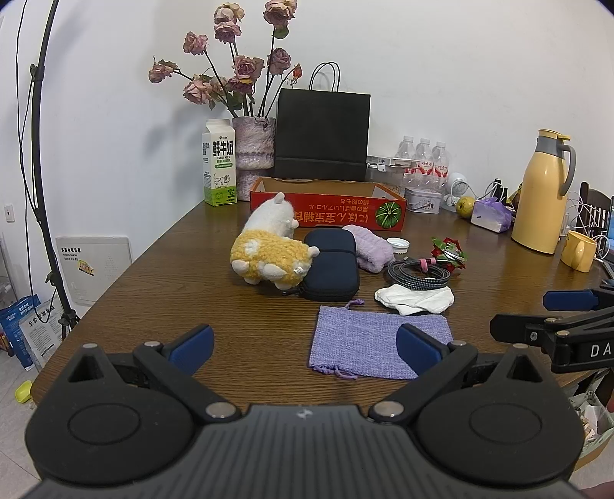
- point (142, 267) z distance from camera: 37.8 centimeters.
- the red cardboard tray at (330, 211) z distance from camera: 56.5 centimeters.
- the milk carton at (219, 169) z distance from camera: 69.3 centimeters.
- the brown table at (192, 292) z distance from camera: 32.8 centimeters.
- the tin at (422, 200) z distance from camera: 78.0 centimeters.
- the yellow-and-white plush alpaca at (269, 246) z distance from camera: 31.7 centimeters.
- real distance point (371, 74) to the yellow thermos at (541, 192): 60.6 centimeters.
